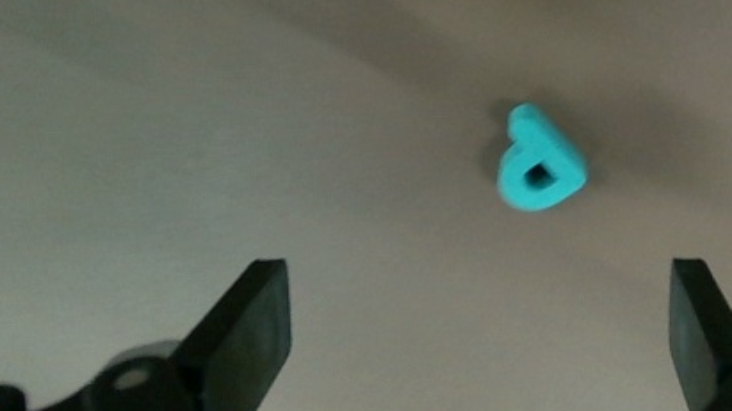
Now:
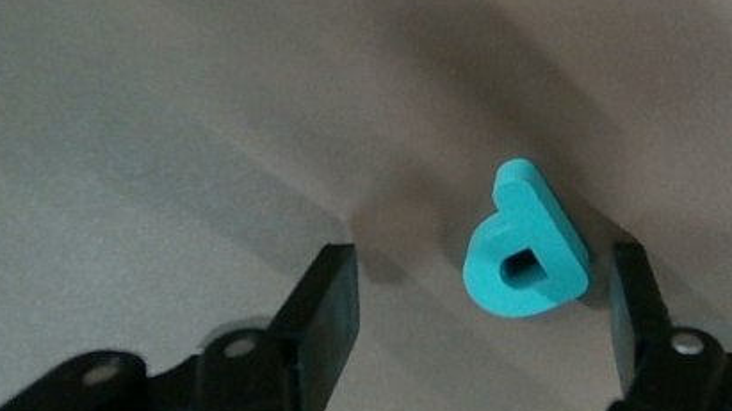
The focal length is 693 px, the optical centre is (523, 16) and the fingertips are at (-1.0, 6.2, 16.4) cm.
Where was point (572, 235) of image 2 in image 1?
[572, 151]
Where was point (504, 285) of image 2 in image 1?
[527, 190]
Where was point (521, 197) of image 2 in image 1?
[530, 132]
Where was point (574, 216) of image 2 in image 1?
[571, 133]
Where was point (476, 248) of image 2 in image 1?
[502, 169]
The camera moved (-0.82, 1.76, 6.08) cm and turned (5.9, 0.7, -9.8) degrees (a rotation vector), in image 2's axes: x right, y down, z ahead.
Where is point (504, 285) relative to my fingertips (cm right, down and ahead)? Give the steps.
In image 1: (527, 190)
Lens distortion: small
With the camera's turn undone = (527, 190) rotated by (-5.9, -0.7, 9.8) degrees = (482, 265)
Disparity in x = 482 − 504 = -22 px
Pixels from centre = 482 − 523 = -41 px
Depth = (focal length × move right − pixels from centre × move ahead) / disparity = (693 × (-0.82) − (-41) × 6.08) / (-22) = (-568.26 − (-249.28)) / (-22) = -318.98 / (-22) = 14.5 cm
Right of the camera = (x − centre x) × depth / focal length = (504 − 523) × 14.5 / 693 = -0.4 cm
Down from the camera = (y − centre y) × depth / focal length = (285 − 16) × 14.5 / 693 = 5.6 cm
Offset = (right, down, depth) − fingertips = (-0.4, 5.6, 14.5) − (-1.0, 6.2, 16.4) = (0.6, -0.6, -1.9) cm
Between the fingers? yes
